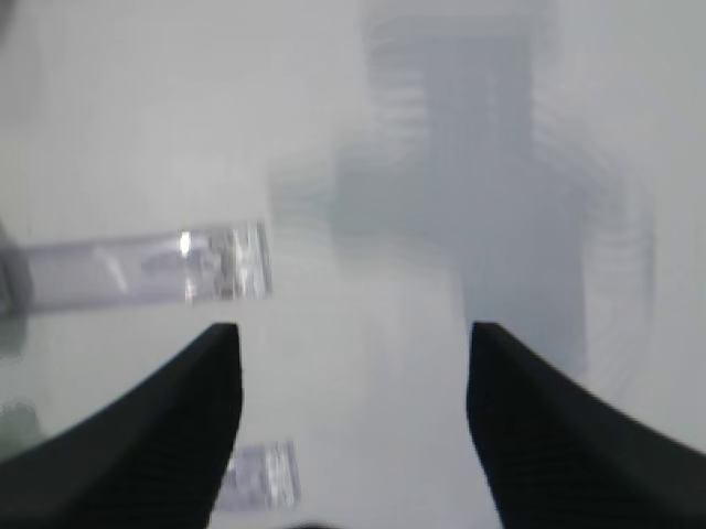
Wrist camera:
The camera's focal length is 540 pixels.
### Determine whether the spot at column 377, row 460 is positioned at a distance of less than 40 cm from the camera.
Yes

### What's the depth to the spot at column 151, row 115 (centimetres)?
23.4 cm

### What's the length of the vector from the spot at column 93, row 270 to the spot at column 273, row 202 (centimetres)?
8.8 cm

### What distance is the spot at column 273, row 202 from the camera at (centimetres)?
24.7 cm

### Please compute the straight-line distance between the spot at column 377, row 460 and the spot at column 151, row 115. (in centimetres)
20.2 cm

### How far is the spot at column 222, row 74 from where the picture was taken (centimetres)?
23.2 cm

